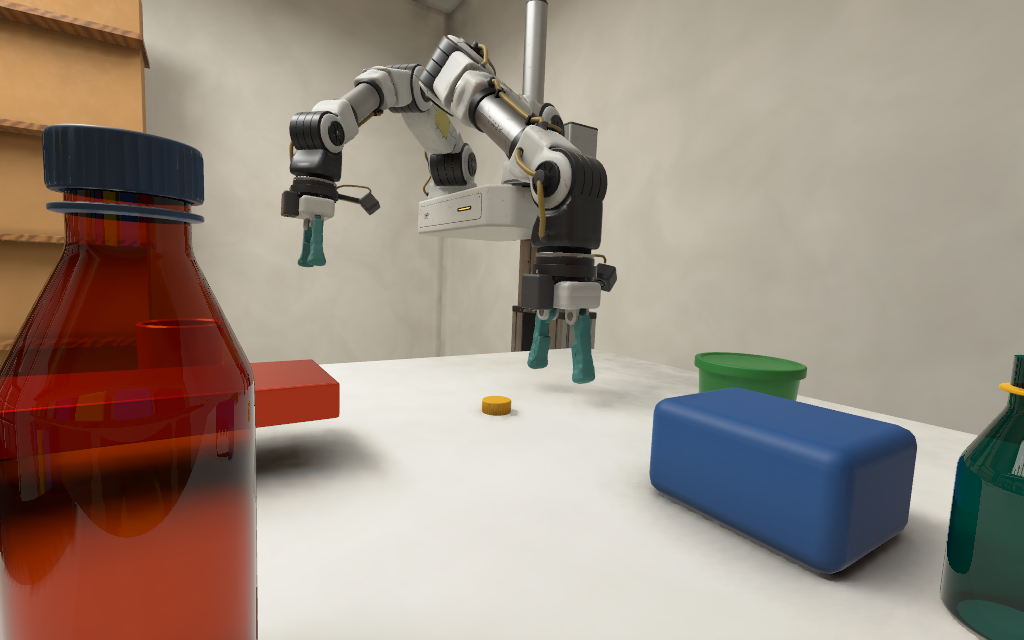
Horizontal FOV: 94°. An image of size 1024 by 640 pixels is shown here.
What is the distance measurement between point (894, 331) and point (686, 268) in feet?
2.497

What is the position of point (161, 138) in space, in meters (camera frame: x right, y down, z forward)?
(-0.085, -0.044, 0.116)

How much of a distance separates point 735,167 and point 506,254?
1639 millimetres

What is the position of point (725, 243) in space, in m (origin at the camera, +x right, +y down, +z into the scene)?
(0.830, -0.298, 1.861)

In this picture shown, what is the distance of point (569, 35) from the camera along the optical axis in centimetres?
261.4

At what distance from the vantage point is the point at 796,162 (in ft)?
5.365

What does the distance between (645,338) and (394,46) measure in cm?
300.2

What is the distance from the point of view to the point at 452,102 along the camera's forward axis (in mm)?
600

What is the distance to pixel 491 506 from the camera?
0.271m

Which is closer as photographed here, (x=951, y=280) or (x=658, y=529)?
(x=658, y=529)

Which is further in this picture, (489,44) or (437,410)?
(489,44)

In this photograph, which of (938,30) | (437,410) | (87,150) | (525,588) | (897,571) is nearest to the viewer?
(87,150)

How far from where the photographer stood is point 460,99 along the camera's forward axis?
589mm

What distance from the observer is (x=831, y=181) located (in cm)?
154.6

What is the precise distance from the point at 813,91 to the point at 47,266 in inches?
133.25

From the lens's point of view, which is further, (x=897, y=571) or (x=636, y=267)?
(x=636, y=267)

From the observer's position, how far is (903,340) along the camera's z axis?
1395mm

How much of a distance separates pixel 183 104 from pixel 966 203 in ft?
12.521

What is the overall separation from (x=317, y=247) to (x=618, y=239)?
1.838 m

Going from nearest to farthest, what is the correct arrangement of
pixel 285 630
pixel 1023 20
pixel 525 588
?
pixel 285 630 → pixel 525 588 → pixel 1023 20

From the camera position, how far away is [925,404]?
135.5 centimetres

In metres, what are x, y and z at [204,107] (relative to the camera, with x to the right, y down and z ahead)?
(-1.952, -1.349, 3.038)

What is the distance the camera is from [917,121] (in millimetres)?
1359
